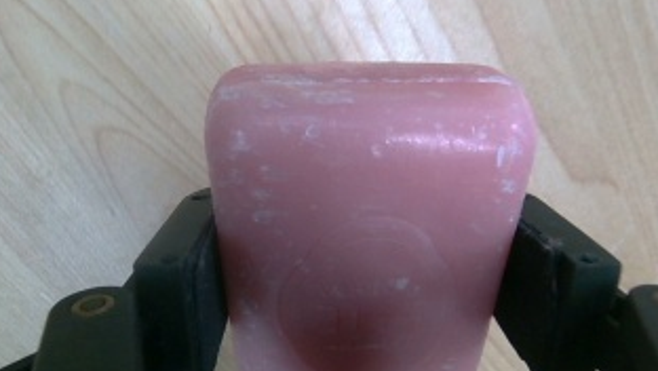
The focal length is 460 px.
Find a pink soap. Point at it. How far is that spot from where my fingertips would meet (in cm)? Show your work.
Where the fingertips would meet: at (366, 230), depth ≈ 11.2 cm
Pink soap: at (370, 157), depth ≈ 6.3 cm
Ahead = object depth - fingertip depth = 6.3 - 11.2 = -4.9 cm
Right of the fingertips ≈ -0.3 cm
Down from the fingertips ≈ -1.3 cm
Distance = sqrt(ahead^2 + right^2 + down^2) = sqrt((-4.9)^2 + (-0.3)^2 + (-1.3)^2) = 5.1 cm
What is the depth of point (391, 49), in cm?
13.1
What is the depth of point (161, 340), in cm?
6.7
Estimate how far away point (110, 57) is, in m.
0.12
